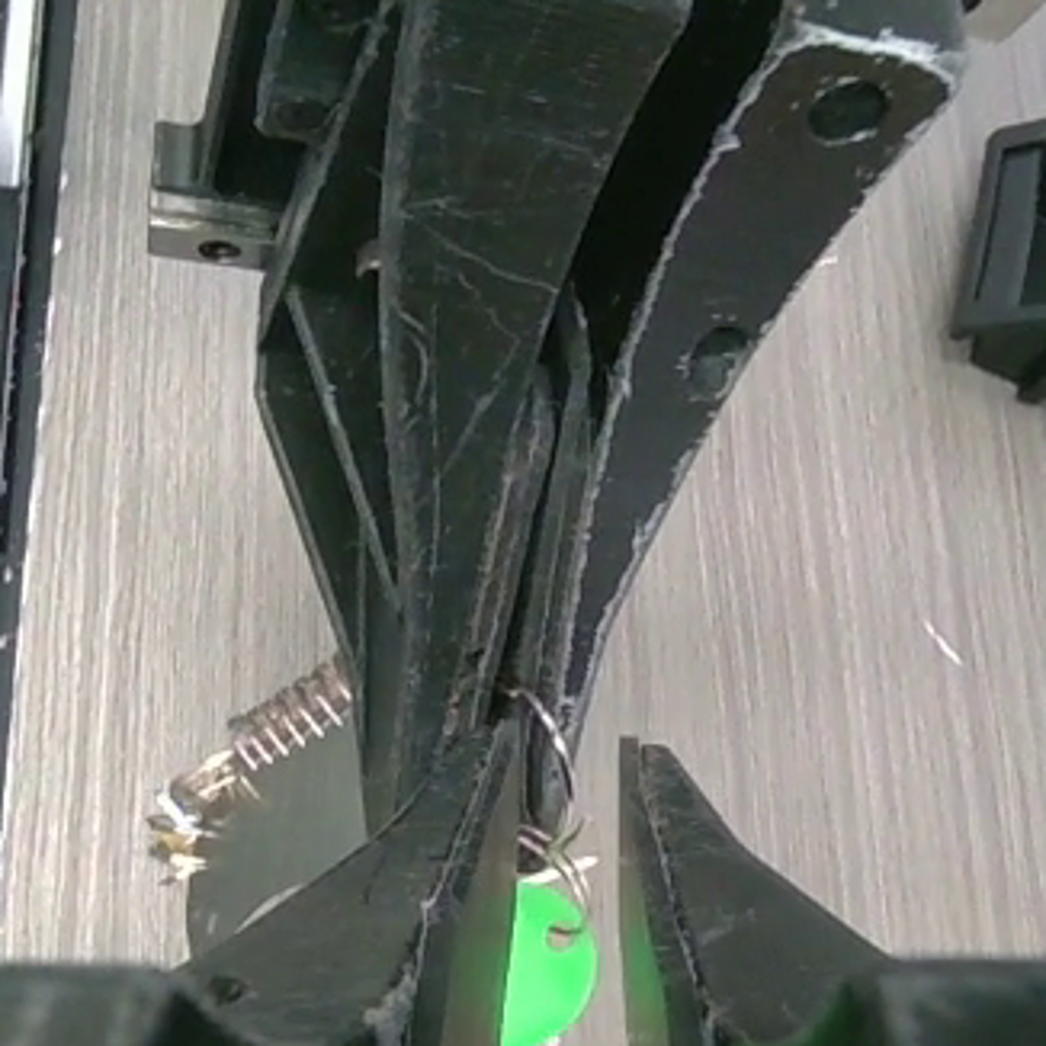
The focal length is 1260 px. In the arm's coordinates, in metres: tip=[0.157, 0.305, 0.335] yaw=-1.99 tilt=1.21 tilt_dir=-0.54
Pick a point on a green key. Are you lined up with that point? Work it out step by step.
Green key: pixel (531, 996)
Where the gripper would land if it went straight down: (527, 785)
Error right in the image: about 0.003 m
Error up in the image: about -0.026 m
Image right, in the arm's axes = (cos(yaw), sin(yaw)) = (cos(-1.99), sin(-1.99)) = (-0.407, -0.913)
Image up, in the arm's axes = (-sin(yaw), cos(yaw)) = (0.913, -0.407)
Move = error right * image right + error up * image up = 0.003 * (-0.407, -0.913) + (-0.026) * (0.913, -0.407) = (-0.025, 0.008) m
Goal = tip + move = (0.157, 0.305) + (-0.025, 0.008) = (0.132, 0.313) m
Distance to move = sqrt((-0.025)^2 + 0.008^2) = 0.026 m
Lined up (within 0.02 m)? 0.026 >= 0.02, so no
